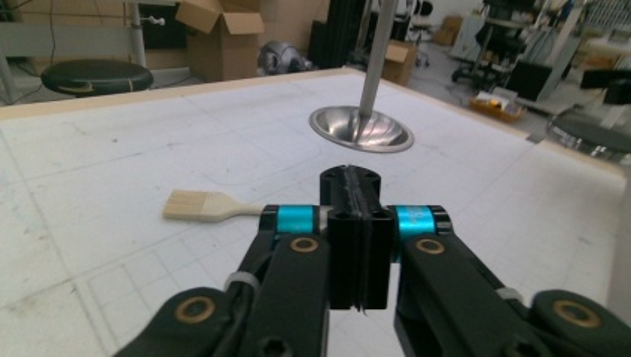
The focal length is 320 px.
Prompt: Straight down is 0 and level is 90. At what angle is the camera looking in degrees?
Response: 58

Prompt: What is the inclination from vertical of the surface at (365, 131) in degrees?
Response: 82

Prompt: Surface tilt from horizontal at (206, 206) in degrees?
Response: 2

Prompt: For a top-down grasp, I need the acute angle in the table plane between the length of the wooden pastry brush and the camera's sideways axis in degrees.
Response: 5

